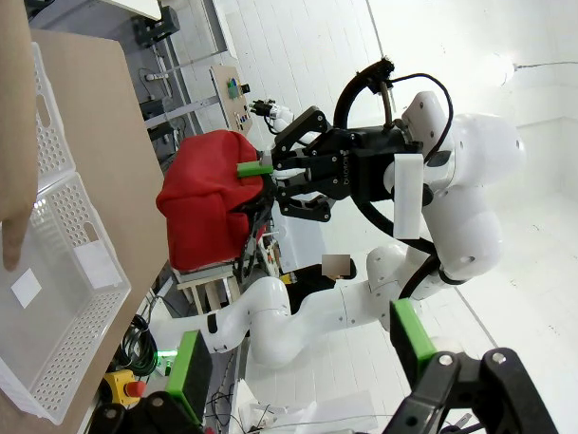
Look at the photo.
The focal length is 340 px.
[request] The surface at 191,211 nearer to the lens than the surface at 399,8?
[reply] Yes.
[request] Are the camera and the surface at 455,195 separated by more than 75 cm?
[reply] No.
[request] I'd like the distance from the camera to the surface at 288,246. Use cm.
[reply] 252 cm.
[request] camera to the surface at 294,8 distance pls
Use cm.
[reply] 325 cm.
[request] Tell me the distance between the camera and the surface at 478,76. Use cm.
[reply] 338 cm.
